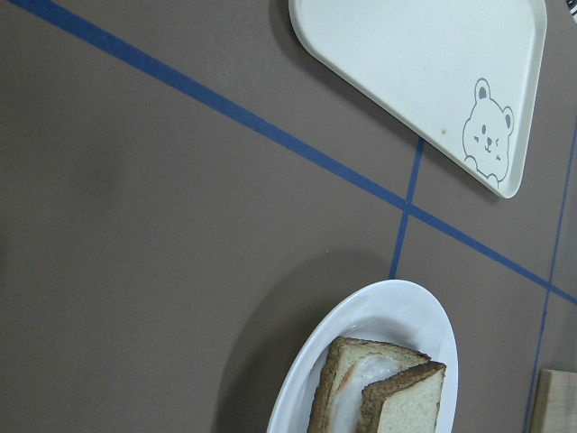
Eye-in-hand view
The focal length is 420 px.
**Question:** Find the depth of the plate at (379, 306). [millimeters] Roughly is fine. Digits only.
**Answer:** 321

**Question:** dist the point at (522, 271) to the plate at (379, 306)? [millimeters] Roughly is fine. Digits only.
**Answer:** 344

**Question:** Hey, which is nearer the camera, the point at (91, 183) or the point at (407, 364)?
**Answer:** point at (91, 183)

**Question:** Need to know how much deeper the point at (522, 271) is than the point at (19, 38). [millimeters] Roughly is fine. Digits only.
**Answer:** 375

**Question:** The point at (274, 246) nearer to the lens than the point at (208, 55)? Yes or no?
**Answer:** no

